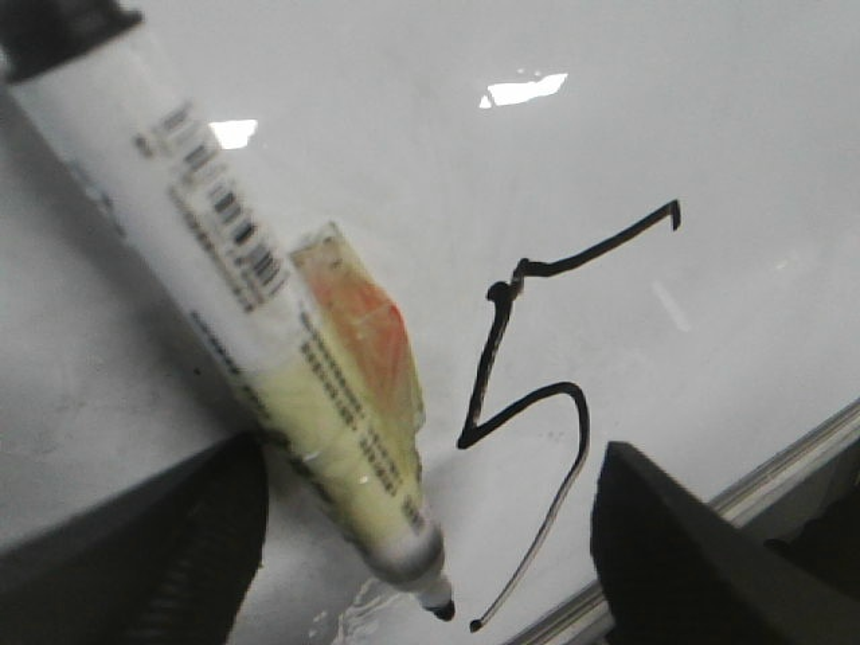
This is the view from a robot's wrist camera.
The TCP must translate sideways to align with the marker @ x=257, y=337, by 0.9 in left.
